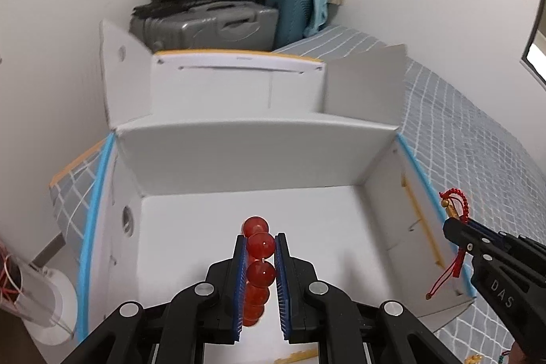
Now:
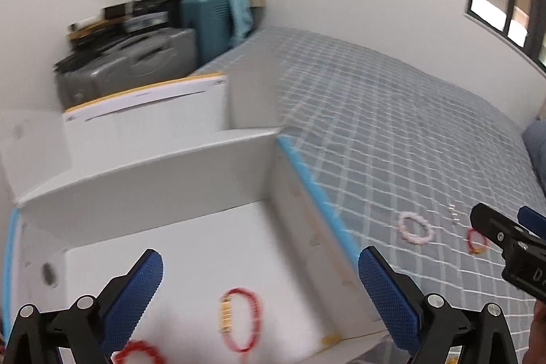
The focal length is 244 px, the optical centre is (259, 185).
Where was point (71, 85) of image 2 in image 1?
[150, 32]
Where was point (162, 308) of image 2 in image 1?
hidden
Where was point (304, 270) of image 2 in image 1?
[387, 254]
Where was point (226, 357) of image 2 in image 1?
hidden
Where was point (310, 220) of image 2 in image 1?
[414, 209]
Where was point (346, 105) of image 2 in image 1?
[409, 117]
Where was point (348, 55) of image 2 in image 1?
[410, 71]
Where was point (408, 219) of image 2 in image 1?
hidden
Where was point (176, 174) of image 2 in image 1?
[309, 142]
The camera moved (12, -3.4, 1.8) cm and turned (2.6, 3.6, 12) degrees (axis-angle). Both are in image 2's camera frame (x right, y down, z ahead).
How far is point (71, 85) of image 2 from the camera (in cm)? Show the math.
In image 1: (150, 32)
Lens distortion: too large to triangulate
Estimated depth ≈ 46.2 cm
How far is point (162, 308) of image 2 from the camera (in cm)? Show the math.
In image 1: hidden, so can't triangulate
Estimated depth ≈ 24.4 cm
